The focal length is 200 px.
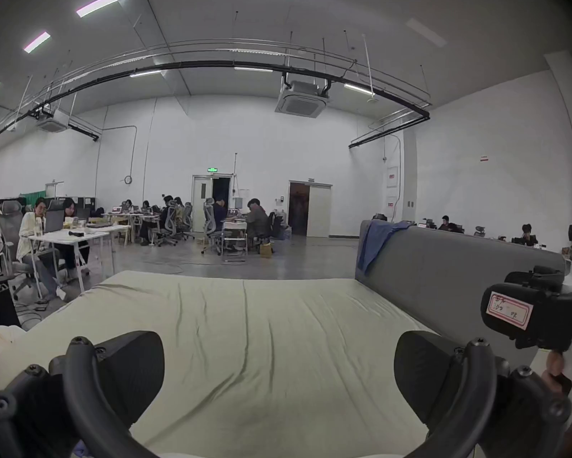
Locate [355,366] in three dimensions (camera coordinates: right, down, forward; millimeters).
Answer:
(269, 514, 630)

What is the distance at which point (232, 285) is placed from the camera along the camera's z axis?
4.500 ft

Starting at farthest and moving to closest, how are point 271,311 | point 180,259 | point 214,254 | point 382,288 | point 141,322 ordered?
point 214,254 > point 180,259 > point 382,288 > point 271,311 > point 141,322

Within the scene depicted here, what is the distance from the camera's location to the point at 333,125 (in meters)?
7.528

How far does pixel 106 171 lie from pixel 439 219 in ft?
41.860

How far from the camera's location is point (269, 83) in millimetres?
5846

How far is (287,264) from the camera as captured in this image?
3924 mm

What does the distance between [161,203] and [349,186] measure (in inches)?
287.79

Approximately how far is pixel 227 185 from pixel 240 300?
21.281 feet

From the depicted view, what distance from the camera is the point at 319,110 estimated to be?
4.093 meters

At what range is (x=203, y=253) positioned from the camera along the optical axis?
13.757ft

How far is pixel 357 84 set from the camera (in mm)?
3388

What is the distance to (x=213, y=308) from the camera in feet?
3.307

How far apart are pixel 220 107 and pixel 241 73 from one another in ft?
5.906

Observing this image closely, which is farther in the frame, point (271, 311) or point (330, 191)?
point (330, 191)

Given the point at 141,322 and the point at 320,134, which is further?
the point at 320,134

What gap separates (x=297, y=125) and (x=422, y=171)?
5.231m

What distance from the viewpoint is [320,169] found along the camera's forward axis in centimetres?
762.4

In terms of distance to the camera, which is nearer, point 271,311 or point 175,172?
point 271,311

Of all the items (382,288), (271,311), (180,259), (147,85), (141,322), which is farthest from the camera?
(147,85)

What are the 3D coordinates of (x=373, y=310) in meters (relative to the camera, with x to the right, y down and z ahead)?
(0.524, 0.480, 1.082)

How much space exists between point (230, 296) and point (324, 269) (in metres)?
2.785

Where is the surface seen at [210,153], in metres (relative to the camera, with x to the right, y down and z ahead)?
(-2.720, -2.741, 6.768)
